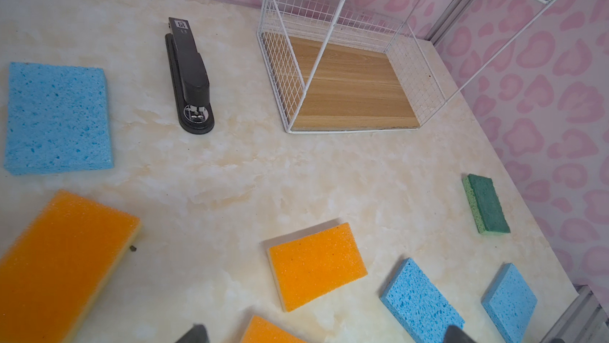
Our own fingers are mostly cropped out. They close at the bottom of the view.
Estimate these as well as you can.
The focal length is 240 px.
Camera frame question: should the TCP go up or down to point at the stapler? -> Up
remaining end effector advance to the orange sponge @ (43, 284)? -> 8.9 cm
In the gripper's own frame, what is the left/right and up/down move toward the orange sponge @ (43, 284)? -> Left by 22.5 cm / down by 5.8 cm
